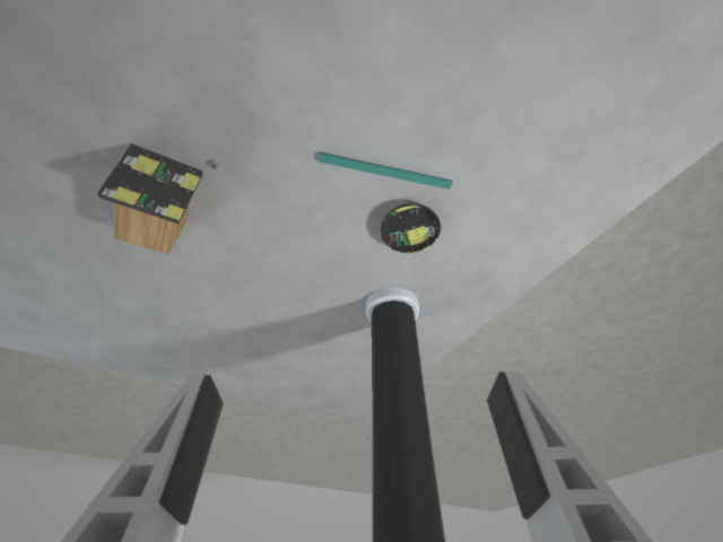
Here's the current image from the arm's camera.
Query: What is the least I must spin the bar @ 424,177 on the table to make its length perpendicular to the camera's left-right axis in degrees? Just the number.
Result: 77
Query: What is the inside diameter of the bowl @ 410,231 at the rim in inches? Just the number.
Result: 3.1
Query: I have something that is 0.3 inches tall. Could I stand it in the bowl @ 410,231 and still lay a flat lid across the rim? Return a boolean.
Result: True
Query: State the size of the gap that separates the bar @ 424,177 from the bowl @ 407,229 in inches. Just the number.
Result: 1.0
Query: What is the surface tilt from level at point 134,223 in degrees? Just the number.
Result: 0
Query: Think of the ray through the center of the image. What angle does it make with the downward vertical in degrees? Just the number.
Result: 46
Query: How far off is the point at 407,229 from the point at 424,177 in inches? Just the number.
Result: 3.2
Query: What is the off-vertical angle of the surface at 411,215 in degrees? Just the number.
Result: 90
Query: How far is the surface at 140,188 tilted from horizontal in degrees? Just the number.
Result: 77
